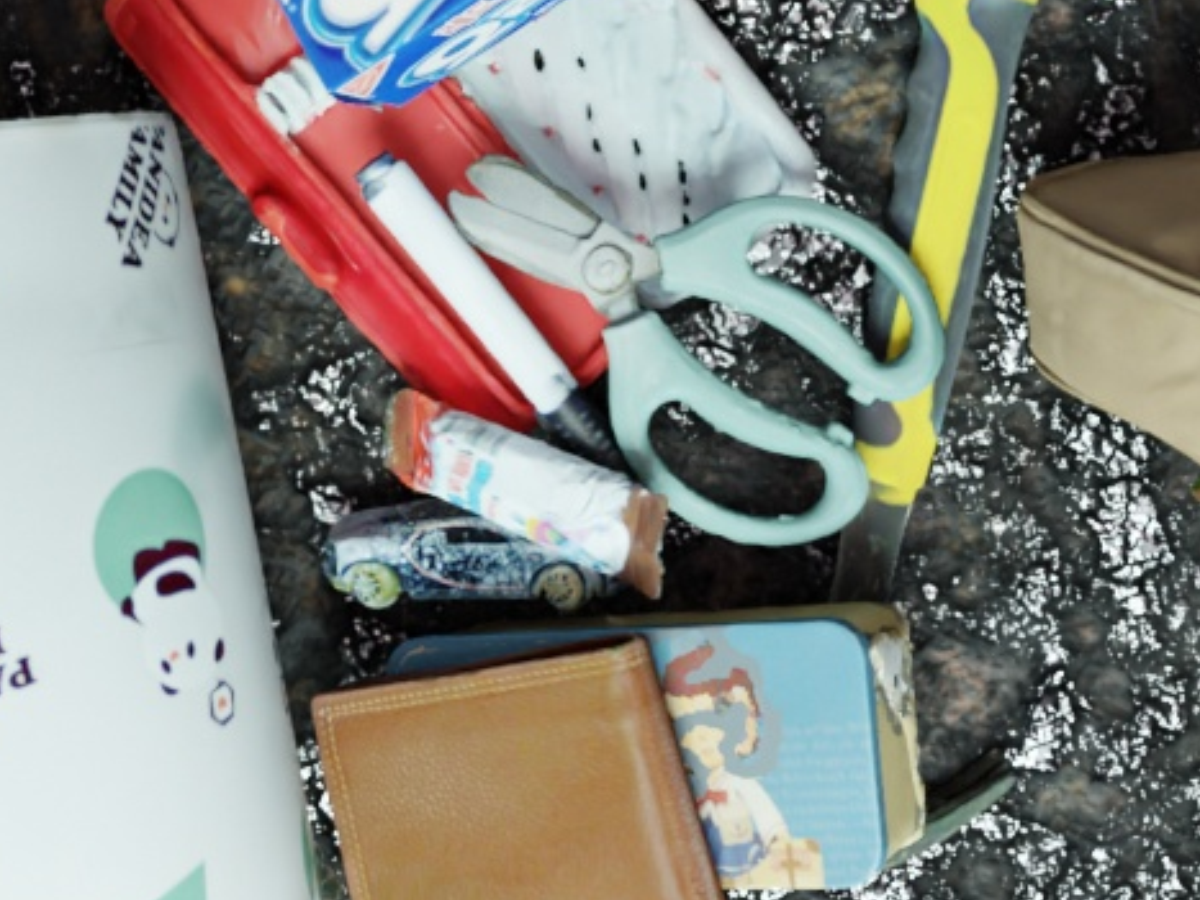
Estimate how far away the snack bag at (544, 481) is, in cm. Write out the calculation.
Endpoints: (389, 423), (660, 546)
Actual size ≈ 9.6 cm
Apparent size = √((660 − 389)² + (546 − 423)²) = 298 px
Focal length ≈ 2360 px
Depth = focal length × actual size / apparent size = 2360 × 9.6 / 298 = 76.0 cm
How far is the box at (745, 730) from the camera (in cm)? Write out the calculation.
Endpoints: (384, 670), (911, 642)
Actual size ≈ 17.4 cm
Apparent size = √((911 − 384)² + (670 − 642)²) = 528 px
Depth = focal length × actual size / apparent size = 2360 × 17.4 / 528 = 77.8 cm
